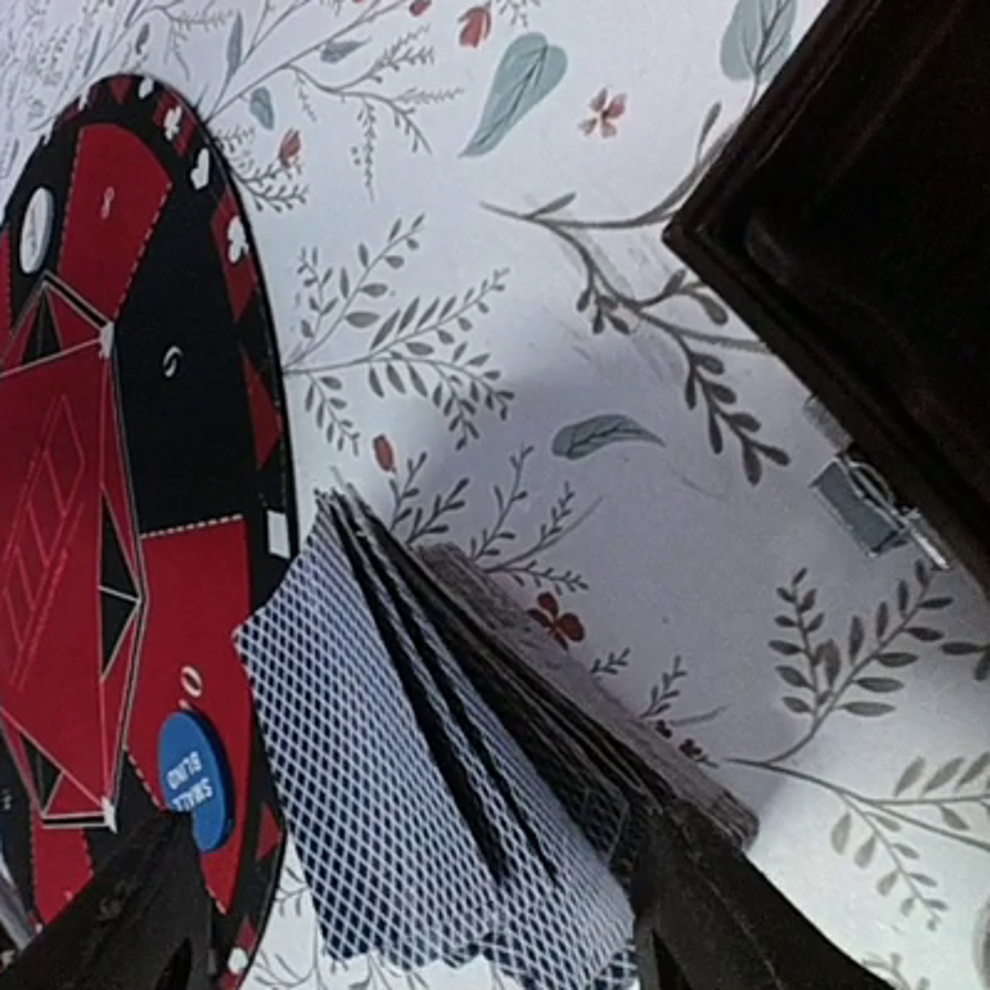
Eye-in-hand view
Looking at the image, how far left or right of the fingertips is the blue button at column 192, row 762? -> Probably 0.072m left.
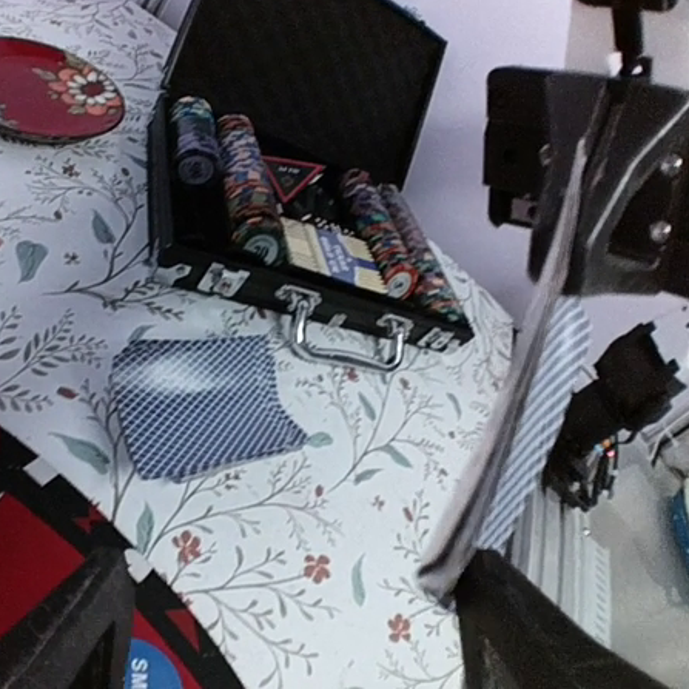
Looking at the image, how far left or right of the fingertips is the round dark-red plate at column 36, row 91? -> Probably 0.211m left.
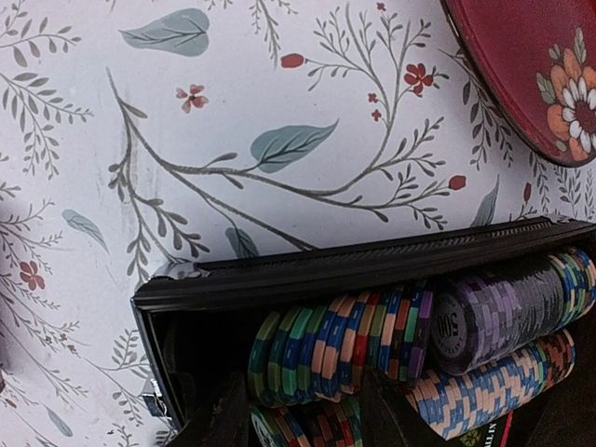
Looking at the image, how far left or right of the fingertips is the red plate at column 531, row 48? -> Probably 0.113m right.
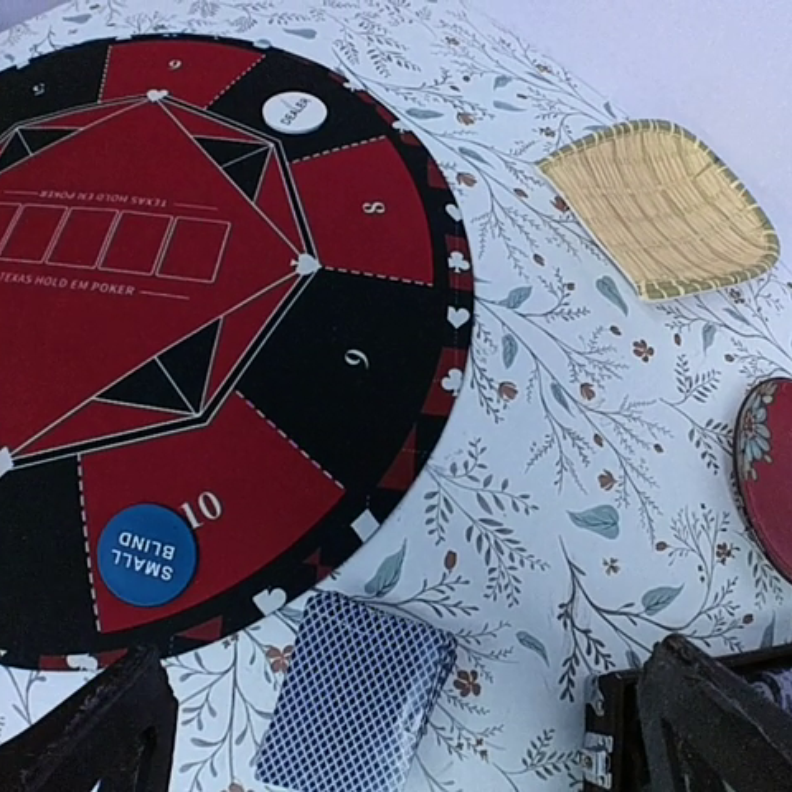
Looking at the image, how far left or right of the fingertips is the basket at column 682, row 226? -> Probably 0.231m right.
